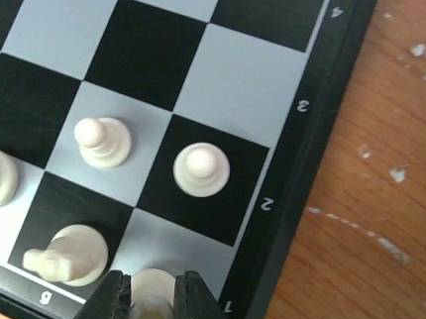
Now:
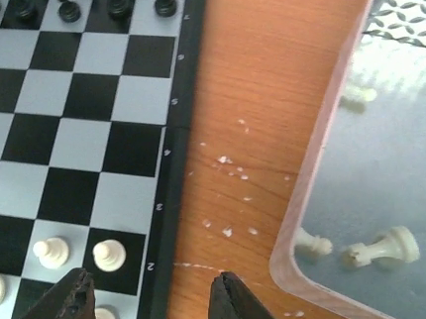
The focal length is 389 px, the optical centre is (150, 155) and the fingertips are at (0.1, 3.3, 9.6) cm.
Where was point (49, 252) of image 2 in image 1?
[98, 141]
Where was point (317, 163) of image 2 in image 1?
out of view
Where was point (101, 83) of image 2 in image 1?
out of view
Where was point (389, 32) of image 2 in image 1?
out of view
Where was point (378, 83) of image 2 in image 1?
out of view
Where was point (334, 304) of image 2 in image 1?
out of view
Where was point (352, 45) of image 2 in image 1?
out of view
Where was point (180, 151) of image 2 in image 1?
[360, 14]
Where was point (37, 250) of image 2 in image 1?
[79, 132]
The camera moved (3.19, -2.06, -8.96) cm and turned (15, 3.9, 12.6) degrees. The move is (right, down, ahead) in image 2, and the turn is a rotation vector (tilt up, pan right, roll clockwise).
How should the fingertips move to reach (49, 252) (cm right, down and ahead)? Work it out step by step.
Same point in image 1: (98, 141)
Lens distortion: small
Corrected for the turn = (98, 141) rotated by (-15, -3.9, -12.6) degrees = (79, 259)
Shift in x = 79 - 49 = 30 px
Pixels from centre = 79 - 150 = -71 px
Depth = (focal length × move right - pixels from centre × move ahead) / shift = (389 × 3.19 - (-71) × (-8.96)) / 30 = (1240.91 - 636.16) / 30 = 604.75 / 30 = 20.2 cm
Right of the camera = (x - centre x) × depth / focal length = (49 - 150) × 20.2 / 389 = -5.2 cm
Down from the camera = (y - centre y) × depth / focal length = (252 - 155) × 20.2 / 389 = 5.0 cm
Offset = (right, down, depth) - fingertips = (-5.2, 5.0, 20.2) - (0.1, 3.3, 9.6) = (-5.3, 1.7, 10.6) cm
Is that point where the fingertips would close? no
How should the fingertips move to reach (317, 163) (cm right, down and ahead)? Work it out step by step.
Same point in image 1: out of view, so can't triangulate
Depth by eye ≈ 17.3 cm
Right of the camera = (x - centre x) × depth / focal length = (317 - 150) × 17.3 / 389 = 7.4 cm
Down from the camera = (y - centre y) × depth / focal length = (163 - 155) × 17.3 / 389 = 0.4 cm
Offset = (right, down, depth) - fingertips = (7.4, 0.4, 17.3) - (0.1, 3.3, 9.6) = (7.3, -2.9, 7.7) cm
Is that point where the fingertips would close? no
